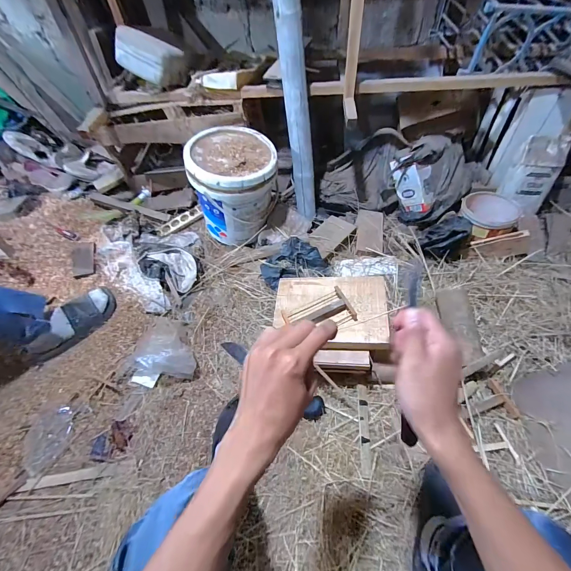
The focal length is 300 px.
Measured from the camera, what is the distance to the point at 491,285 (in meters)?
0.874

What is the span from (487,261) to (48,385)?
137.6 cm

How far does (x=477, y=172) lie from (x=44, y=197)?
1842 millimetres

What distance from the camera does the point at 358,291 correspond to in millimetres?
787

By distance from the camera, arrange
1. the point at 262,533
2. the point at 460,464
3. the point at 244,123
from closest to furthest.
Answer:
the point at 460,464
the point at 262,533
the point at 244,123

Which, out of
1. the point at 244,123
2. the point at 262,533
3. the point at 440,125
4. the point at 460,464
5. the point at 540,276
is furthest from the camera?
the point at 440,125

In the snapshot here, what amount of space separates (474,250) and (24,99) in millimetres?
2061

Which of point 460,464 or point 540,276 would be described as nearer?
point 460,464

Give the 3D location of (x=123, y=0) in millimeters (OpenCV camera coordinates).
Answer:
(-645, -1145, 1211)

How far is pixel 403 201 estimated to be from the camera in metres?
1.173

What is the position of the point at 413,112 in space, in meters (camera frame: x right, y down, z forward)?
(0.526, -0.711, 1.200)

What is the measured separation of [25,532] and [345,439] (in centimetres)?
73.0

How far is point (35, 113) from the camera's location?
1489 millimetres

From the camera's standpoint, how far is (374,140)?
3.831ft

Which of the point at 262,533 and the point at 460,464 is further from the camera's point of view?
the point at 262,533

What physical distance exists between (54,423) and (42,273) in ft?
1.729

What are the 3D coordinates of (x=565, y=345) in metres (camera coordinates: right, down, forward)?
(0.727, 0.153, 0.754)

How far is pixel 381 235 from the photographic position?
3.720 feet

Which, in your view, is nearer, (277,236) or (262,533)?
(262,533)

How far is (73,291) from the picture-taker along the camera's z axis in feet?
3.455

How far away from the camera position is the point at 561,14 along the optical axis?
80.5 centimetres

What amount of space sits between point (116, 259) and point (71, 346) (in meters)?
0.306

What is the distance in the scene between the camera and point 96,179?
143.3 centimetres
